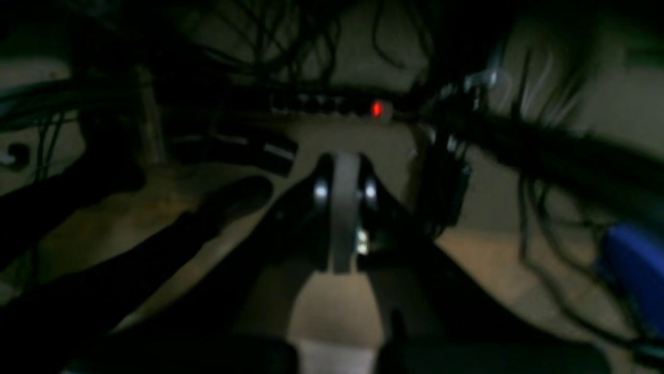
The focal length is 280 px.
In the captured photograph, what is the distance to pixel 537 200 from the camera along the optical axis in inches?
20.20

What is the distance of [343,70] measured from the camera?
0.453 metres

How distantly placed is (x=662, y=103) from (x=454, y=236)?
1.233 feet

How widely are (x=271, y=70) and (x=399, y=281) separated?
46.3cm

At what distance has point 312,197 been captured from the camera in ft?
0.308

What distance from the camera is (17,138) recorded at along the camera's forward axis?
49.5 cm

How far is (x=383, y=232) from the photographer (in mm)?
84

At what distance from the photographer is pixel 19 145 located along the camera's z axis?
0.499 metres

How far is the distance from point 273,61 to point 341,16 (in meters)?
0.126

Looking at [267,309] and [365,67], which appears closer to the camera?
[267,309]

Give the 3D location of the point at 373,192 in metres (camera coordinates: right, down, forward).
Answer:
(0.012, 0.001, 0.096)

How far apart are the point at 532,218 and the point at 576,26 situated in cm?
31.6

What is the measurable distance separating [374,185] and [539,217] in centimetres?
56.2

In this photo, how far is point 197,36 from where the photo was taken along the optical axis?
17.75 inches

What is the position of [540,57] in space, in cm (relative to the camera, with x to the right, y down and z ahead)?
(30.5, -19.9, 41.9)

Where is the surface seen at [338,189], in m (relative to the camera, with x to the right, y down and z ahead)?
(0.000, 0.000, 0.099)

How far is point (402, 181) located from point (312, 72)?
24.4 cm

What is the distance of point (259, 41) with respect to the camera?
0.448m

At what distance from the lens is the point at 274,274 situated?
71 mm
